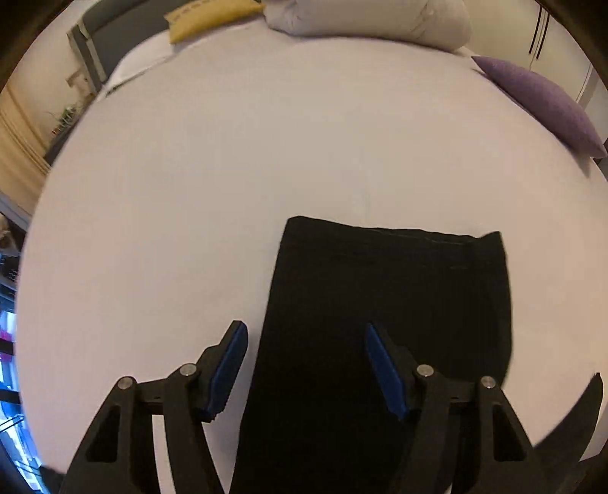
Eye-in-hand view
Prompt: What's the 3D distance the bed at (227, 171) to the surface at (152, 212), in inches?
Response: 3.1 in.

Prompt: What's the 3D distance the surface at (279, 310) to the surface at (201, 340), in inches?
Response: 2.2 in.

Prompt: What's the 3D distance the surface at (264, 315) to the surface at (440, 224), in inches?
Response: 5.5 in.

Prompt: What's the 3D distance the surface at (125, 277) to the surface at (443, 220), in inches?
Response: 10.1 in.

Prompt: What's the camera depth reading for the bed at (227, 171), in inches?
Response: 7.3 in.

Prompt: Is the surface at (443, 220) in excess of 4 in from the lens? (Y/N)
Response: Y.

